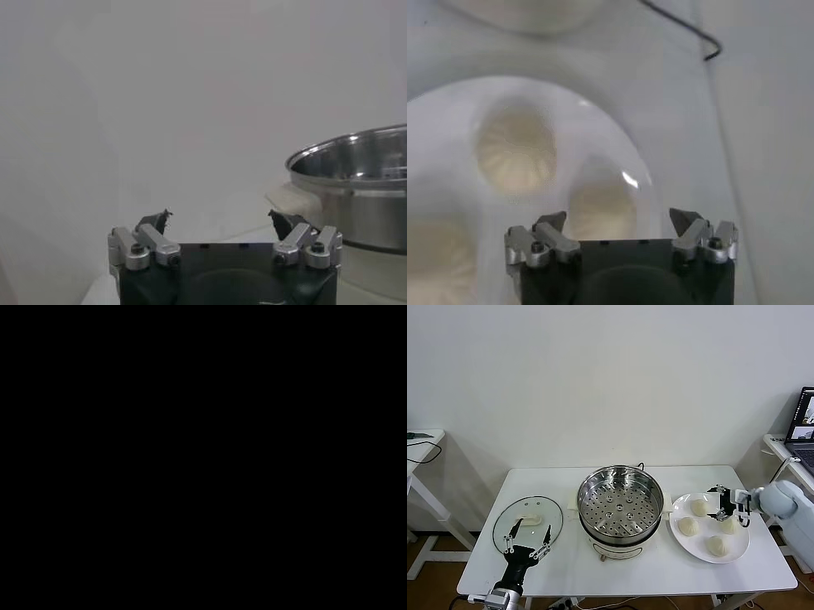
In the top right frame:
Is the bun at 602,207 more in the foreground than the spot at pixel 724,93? Yes
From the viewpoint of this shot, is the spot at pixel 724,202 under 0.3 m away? No
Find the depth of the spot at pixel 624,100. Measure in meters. 0.398
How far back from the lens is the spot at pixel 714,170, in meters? 0.460
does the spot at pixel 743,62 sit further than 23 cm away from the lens Yes
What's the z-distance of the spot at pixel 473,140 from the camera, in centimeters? 27.4
